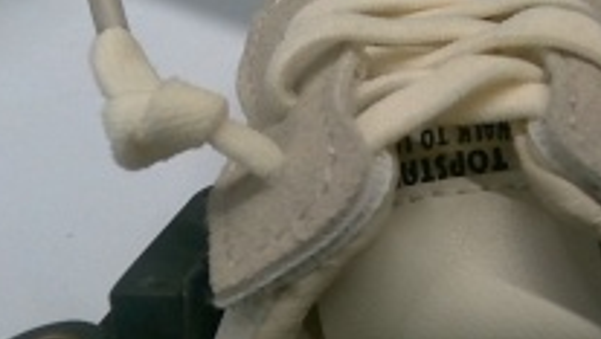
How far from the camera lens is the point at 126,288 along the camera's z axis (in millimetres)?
74

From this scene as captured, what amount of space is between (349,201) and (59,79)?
0.555 ft

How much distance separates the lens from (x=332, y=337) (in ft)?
0.218

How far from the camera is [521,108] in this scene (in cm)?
6.3

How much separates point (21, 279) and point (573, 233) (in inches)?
5.69

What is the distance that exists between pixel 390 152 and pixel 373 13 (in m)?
0.020

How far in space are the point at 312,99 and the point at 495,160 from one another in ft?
0.068

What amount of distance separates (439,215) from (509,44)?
0.067 feet

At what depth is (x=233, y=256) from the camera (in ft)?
0.206

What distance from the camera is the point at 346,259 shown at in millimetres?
61

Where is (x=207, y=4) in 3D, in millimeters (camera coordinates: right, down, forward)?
(-28, -53, 211)

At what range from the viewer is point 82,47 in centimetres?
21.3

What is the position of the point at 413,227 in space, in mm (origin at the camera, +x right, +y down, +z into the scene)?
(12, 6, 66)

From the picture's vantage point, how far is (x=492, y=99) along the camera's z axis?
0.211 feet

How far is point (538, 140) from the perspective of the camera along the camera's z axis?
0.060 metres

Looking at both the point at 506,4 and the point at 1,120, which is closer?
the point at 506,4

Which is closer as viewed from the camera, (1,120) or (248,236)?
(248,236)

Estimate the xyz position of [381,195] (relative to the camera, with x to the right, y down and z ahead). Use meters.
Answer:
(0.008, 0.002, 0.060)

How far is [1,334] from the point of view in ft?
0.530

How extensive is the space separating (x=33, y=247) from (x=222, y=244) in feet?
0.408
